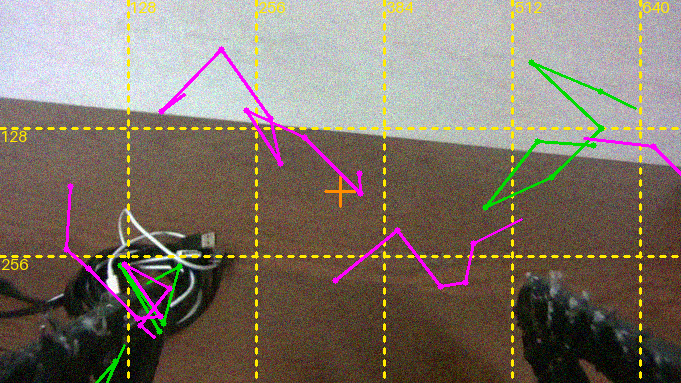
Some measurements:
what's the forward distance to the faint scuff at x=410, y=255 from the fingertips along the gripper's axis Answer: 22.1 cm
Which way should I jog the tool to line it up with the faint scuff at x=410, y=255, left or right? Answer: right
